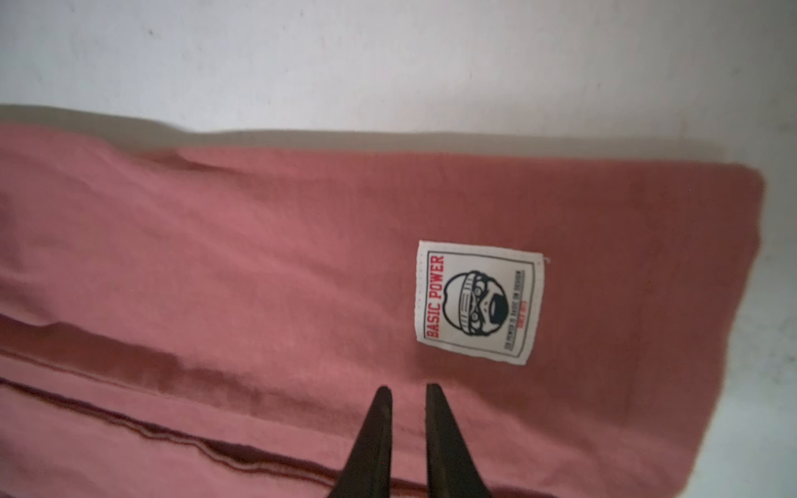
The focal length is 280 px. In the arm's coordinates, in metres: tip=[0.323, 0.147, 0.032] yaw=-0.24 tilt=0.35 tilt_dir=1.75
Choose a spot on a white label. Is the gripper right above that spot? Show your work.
White label: at (477, 284)
Where the gripper would land: (409, 377)
Offset right in the picture ≈ 0.024 m
Offset up in the picture ≈ 0.037 m
Picture right, in the arm's axes = (cos(yaw), sin(yaw)) = (cos(-0.24), sin(-0.24)) = (0.971, -0.238)
Picture up, in the arm's axes = (-sin(yaw), cos(yaw)) = (0.238, 0.971)
Move = offset right × picture right + offset up × picture up = 0.024 × (0.971, -0.238) + 0.037 × (0.238, 0.971) = (0.032, 0.030) m
Goal = tip + move = (0.323, 0.147) + (0.032, 0.030) = (0.355, 0.177) m
Distance to move = √(0.032² + 0.030²) = 0.044 m
Lined up (within 0.02 m)? 0.044 ≥ 0.02, so no
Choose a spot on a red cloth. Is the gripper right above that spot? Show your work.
Red cloth: at (209, 277)
Where the gripper would land: (409, 377)
Offset right in the picture ≈ -0.082 m
Offset up in the picture ≈ 0.033 m
Picture right, in the arm's axes = (cos(yaw), sin(yaw)) = (cos(-0.24), sin(-0.24)) = (0.971, -0.238)
Picture up, in the arm's axes = (-sin(yaw), cos(yaw)) = (0.238, 0.971)
Move = offset right × picture right + offset up × picture up = -0.082 × (0.971, -0.238) + 0.033 × (0.238, 0.971) = (-0.072, 0.052) m
Goal = tip + move = (0.323, 0.147) + (-0.072, 0.052) = (0.251, 0.199) m
Distance to move = √((-0.072)² + 0.052²) = 0.089 m
Lined up (within 0.02 m)? 0.089 ≥ 0.02, so no
